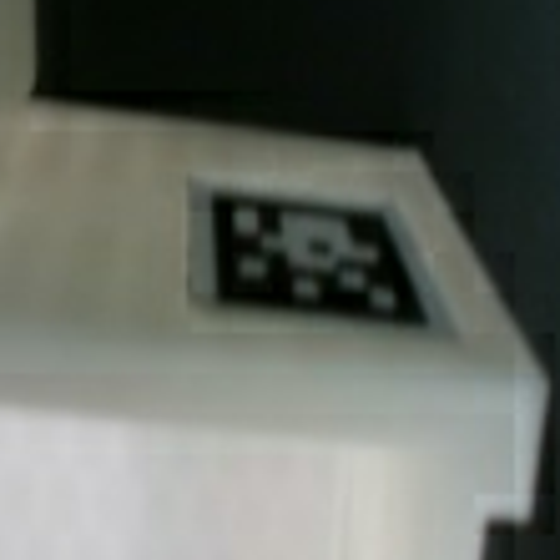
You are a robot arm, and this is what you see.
how far apart the spot at x=133, y=58 and the spot at x=68, y=320
Give it in metres. Number only.
Answer: 0.043
Give me the depth of the spot at x=476, y=431. Give it in metres. Number only.
Answer: 0.068
Compute the depth of the spot at x=416, y=249 in camera coordinates. Give it in metres. Number only.
Answer: 0.085
does the spot at x=88, y=214 sit further than 0.05 metres away from the lens
Answer: yes
i need the depth for the spot at x=133, y=58
Give it in metres. Number only.
Answer: 0.103
